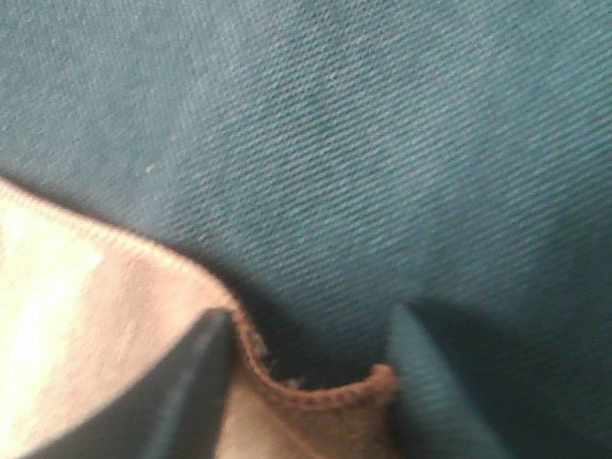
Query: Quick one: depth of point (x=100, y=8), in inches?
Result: 5.4
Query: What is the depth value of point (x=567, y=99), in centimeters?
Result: 11.0
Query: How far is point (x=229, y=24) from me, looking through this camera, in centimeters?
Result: 12.8
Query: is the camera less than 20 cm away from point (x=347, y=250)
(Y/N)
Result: Y
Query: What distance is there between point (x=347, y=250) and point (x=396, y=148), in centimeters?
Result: 2.5
